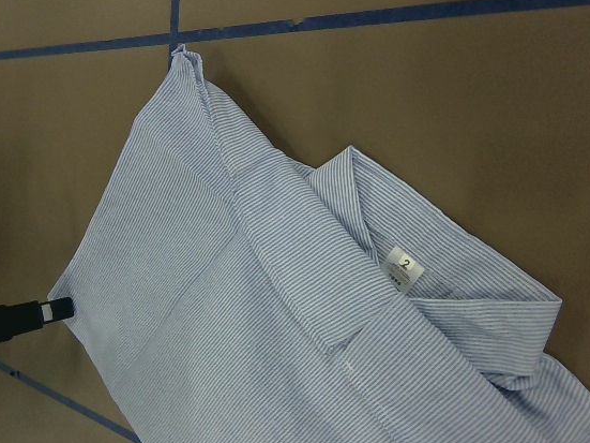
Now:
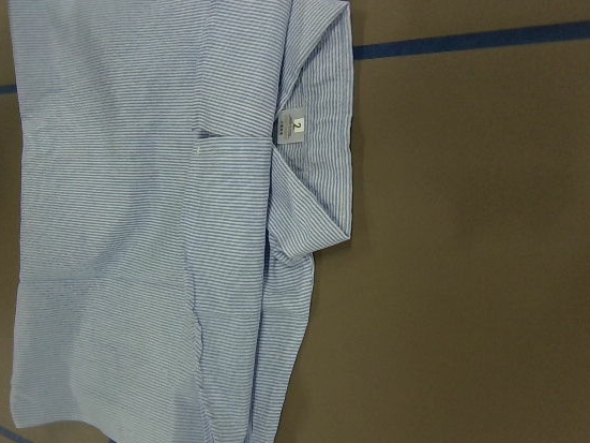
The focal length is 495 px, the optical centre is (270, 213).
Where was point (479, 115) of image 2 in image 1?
[547, 79]
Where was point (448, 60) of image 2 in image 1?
[515, 20]
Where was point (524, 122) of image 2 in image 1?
out of view
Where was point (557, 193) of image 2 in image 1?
out of view
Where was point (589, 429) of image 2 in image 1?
out of view
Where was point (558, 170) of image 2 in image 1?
out of view
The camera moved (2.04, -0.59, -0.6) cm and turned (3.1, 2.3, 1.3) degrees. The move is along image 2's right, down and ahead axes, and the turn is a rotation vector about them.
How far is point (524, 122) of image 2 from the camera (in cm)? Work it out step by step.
Same point in image 1: out of view, so can't triangulate
Estimated depth ≈ 29.4 cm
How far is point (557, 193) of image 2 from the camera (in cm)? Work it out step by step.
Same point in image 1: out of view, so can't triangulate
Estimated depth ≈ 28.5 cm
